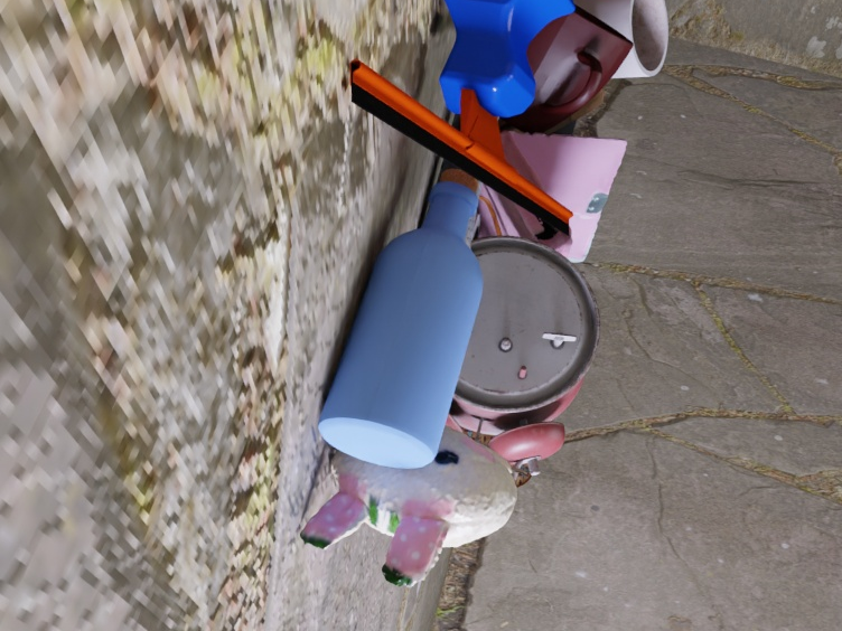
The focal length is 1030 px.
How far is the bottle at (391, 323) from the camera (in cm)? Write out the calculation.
Edges: (463, 184), (368, 463)
Physical size ≈ 12.5 cm
Size in pixels = √((463 - 368)² + (463 - 184)²) = 295 px
Depth = focal length · physical size / size in pixels = 1030 · 12.5 / 295 = 43.6 cm
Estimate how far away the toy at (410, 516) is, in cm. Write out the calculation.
Edges: (334, 454), (497, 531)
Physical size ≈ 7.9 cm
Size in pixels = √((497 - 334)² + (531 - 454)²) = 180 px
Depth = focal length · physical size / size in pixels = 1030 · 7.9 / 180 = 45.2 cm
